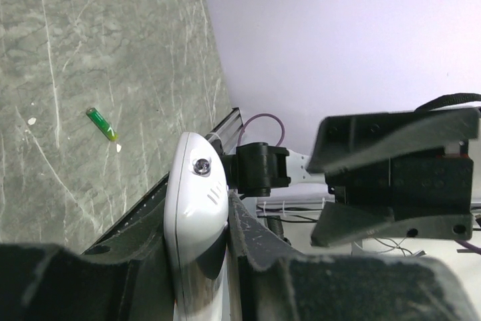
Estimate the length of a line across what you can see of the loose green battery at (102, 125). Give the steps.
True span ~ 4.4 cm
Endpoints: (89, 109), (115, 140)
Span in the image = sqrt((115 - 89)**2 + (140 - 109)**2) = 40 px
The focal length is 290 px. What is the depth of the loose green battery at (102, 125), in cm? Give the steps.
Distance = focal length * true span / span in the image = 290 * 4.4 / 40 = 31.9 cm
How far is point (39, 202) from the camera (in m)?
0.248
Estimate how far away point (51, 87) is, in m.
0.268
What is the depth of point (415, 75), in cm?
61.0
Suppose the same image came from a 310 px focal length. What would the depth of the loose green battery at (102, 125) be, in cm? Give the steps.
Distance = focal length * true span / span in the image = 310 * 4.4 / 40 = 34.1 cm
